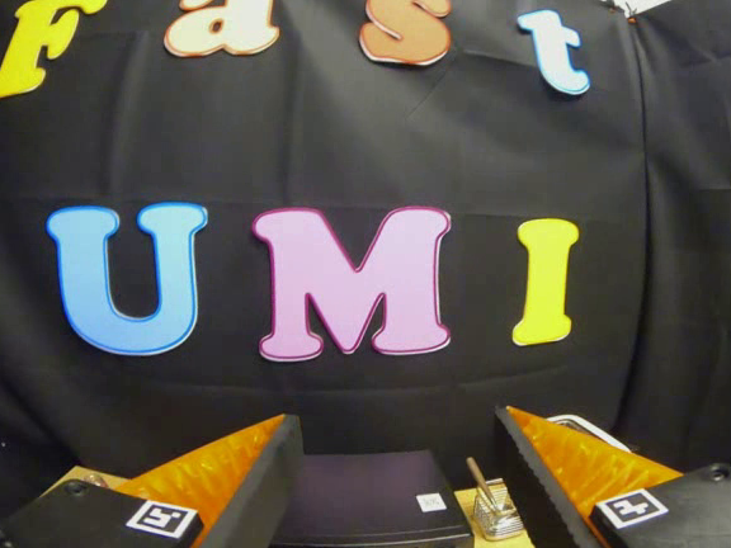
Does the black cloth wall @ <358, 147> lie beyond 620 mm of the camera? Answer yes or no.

Yes

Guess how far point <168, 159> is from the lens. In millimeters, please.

704 mm

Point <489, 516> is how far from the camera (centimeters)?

55.5 cm

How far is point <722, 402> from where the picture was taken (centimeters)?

69.2 cm

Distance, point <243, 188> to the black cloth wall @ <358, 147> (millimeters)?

244 mm

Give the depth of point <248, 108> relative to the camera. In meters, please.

0.742 m

